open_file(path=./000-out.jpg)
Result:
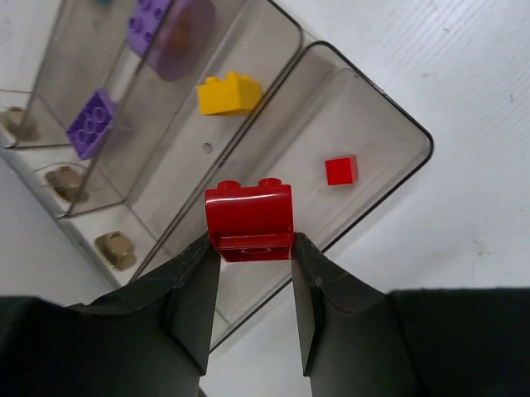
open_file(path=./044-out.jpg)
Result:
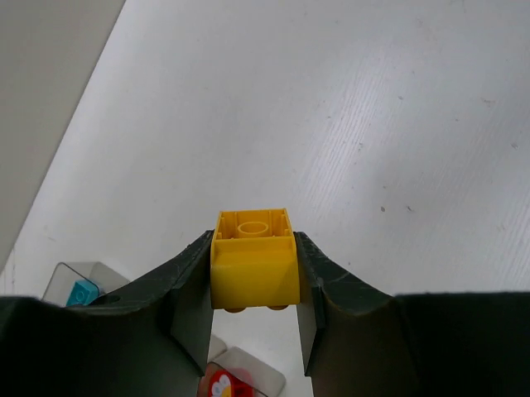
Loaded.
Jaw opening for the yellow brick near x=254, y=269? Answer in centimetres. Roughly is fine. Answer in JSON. {"estimate_cm": 3}
